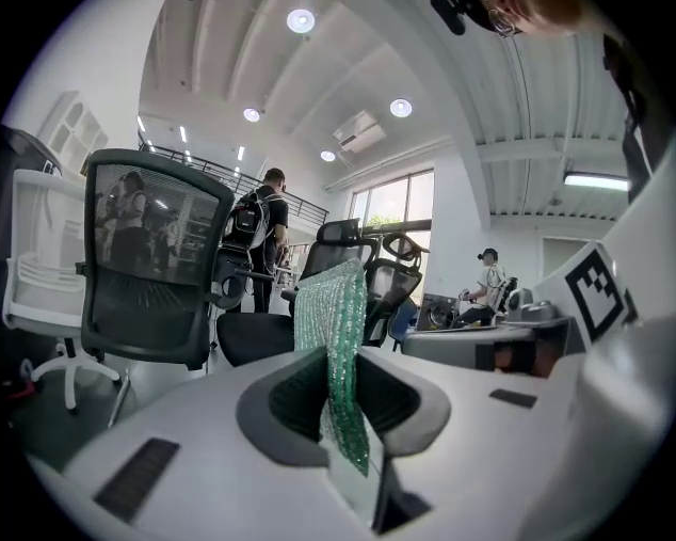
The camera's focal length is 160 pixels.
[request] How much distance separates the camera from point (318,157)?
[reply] around 5.61 m
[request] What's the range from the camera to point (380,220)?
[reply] around 5.23 m
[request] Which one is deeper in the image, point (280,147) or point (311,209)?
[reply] point (311,209)
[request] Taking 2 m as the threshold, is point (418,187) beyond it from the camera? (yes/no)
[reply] yes
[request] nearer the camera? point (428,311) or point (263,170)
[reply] point (428,311)
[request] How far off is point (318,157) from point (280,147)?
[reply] around 1.53 m
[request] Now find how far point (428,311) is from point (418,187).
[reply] around 3.51 m
